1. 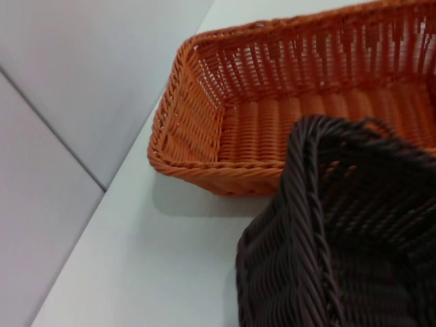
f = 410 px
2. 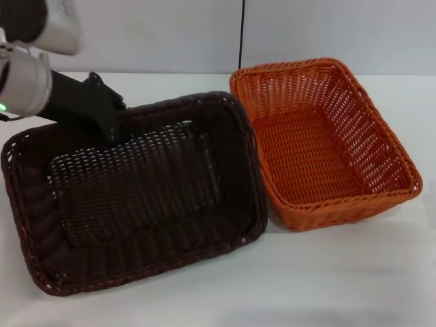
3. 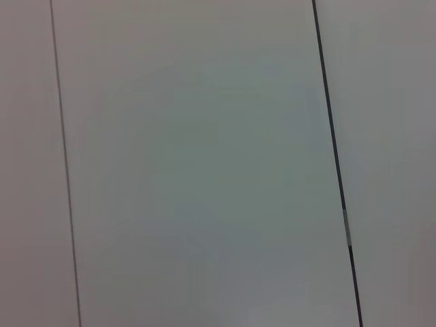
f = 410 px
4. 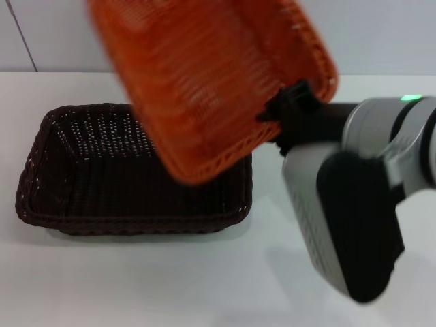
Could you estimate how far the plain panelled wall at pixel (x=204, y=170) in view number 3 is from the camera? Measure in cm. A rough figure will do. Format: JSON {"result_cm": 52}
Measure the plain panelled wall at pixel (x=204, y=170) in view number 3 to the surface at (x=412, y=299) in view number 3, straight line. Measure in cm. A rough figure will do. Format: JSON {"result_cm": 28}
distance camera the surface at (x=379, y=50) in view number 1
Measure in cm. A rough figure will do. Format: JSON {"result_cm": 45}
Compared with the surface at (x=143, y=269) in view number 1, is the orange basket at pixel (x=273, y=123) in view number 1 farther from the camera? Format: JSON {"result": true}
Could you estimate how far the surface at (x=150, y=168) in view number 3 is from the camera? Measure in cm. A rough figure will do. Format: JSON {"result_cm": 53}
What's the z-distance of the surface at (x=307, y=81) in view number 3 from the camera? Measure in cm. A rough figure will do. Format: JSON {"result_cm": 49}
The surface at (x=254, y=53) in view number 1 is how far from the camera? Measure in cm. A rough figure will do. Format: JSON {"result_cm": 48}
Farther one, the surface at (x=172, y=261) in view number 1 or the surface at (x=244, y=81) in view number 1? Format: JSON {"result": "surface at (x=244, y=81) in view number 1"}
